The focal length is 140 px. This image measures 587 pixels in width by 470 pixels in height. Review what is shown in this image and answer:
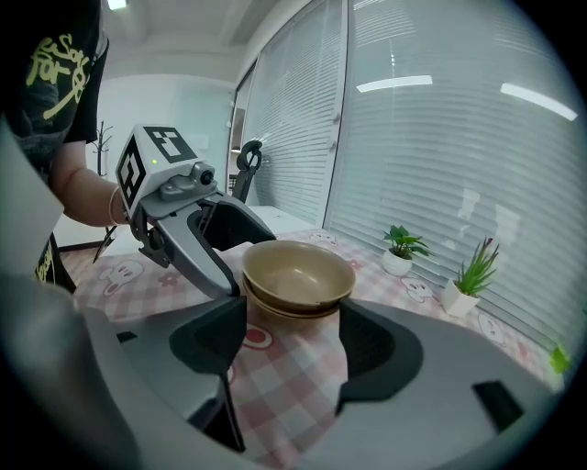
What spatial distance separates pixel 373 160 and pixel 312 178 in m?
0.238

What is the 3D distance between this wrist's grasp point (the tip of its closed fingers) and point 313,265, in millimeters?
83

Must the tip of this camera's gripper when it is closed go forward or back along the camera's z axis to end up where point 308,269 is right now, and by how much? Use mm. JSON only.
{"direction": "forward", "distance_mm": 77}

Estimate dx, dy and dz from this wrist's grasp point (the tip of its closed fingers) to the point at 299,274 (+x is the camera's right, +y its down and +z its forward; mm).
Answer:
(16, 3, 77)

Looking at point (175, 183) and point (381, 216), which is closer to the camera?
point (175, 183)

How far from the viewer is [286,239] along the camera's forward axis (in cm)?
34.8

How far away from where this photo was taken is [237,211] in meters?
0.177

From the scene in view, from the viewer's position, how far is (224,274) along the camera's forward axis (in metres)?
0.096

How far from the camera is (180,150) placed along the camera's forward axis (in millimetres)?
112

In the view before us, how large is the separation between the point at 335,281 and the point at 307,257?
0.048 meters

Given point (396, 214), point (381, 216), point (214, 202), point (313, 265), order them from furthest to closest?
point (381, 216) → point (396, 214) → point (313, 265) → point (214, 202)

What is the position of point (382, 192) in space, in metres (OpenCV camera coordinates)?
(0.239, -0.108, 0.322)

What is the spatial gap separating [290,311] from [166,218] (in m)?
0.129

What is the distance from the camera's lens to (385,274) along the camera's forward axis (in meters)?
0.242

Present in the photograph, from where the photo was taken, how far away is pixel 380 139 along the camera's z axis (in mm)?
295

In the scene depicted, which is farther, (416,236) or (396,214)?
(396,214)

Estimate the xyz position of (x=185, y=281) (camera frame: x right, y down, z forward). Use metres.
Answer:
(-0.152, 0.069, 0.161)

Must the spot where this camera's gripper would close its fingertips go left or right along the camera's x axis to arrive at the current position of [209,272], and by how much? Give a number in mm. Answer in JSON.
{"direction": "left", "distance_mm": 55}

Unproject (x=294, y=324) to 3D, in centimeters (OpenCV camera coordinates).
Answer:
(0.2, 10.0, 13.4)

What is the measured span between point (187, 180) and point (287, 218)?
1.392 ft

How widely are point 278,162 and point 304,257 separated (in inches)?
25.94

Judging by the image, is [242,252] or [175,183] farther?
[242,252]

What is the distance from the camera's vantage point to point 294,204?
61.5 centimetres

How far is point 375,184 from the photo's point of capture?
0.334 m

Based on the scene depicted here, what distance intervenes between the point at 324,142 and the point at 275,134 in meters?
0.398

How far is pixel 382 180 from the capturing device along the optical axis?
1.042ft

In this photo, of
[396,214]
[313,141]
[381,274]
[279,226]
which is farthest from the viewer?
[313,141]
